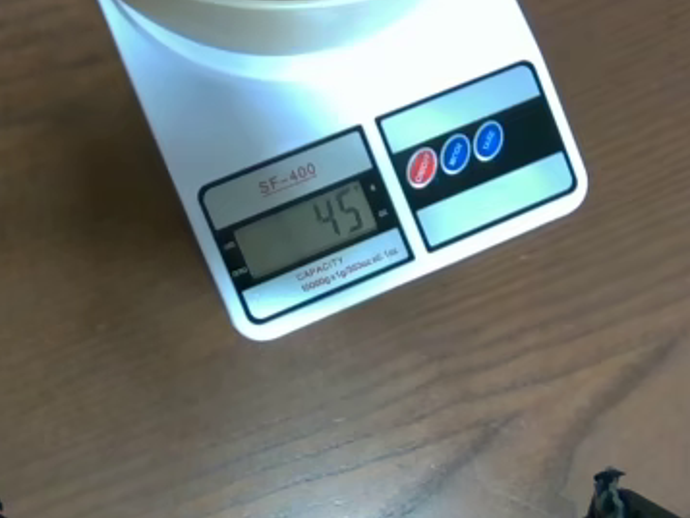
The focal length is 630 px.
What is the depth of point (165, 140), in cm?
23.1
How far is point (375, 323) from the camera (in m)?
0.250
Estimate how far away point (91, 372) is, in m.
0.243
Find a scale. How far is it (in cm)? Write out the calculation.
Location: (375, 155)
Edge pixels: (169, 166), (524, 19)
Span in pixels = √((524 − 169)² + (166 − 19)²) = 384 px
Physical span ≈ 14.9 cm
Depth = focal length × physical span ÷ span in pixels = 630 × 14.9 ÷ 384 = 24.4 cm
